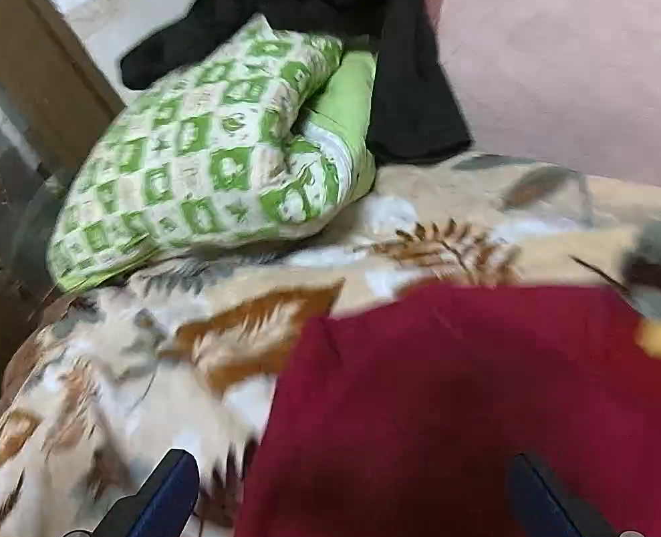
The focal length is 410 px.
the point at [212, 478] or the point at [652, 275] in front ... The point at [652, 275].
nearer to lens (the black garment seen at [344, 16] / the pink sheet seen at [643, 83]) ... The pink sheet.
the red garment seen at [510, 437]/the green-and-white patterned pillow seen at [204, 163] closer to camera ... The red garment.
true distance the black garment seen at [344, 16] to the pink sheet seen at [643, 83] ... 0.29 m.
